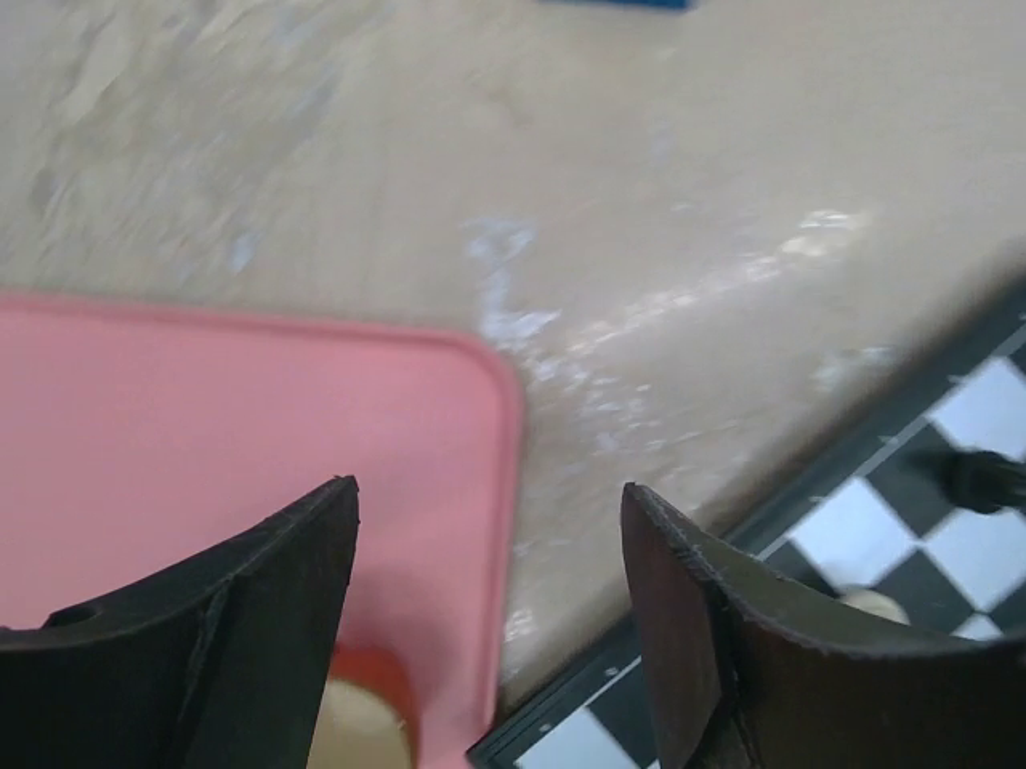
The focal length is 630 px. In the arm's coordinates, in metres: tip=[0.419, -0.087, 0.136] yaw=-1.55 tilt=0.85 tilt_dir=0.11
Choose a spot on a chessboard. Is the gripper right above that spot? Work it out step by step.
Chessboard: at (871, 519)
Where the gripper would land: (529, 448)
Gap right in the picture ≈ 0.136 m
Gap up in the picture ≈ -0.025 m
Picture right, in the arm's axes = (cos(yaw), sin(yaw)) = (cos(-1.55), sin(-1.55)) = (0.021, -1.000)
Picture up, in the arm's axes = (-sin(yaw), cos(yaw)) = (1.000, 0.021)
Move = gap right * picture right + gap up * picture up = 0.136 * (0.021, -1.000) + (-0.025) * (1.000, 0.021) = (-0.022, -0.137) m
Goal = tip + move = (0.419, -0.087) + (-0.022, -0.137) = (0.397, -0.224) m
Distance to move = sqrt((-0.022)^2 + (-0.137)^2) = 0.139 m
Lined up (within 0.02 m)? 0.139 >= 0.02, so no
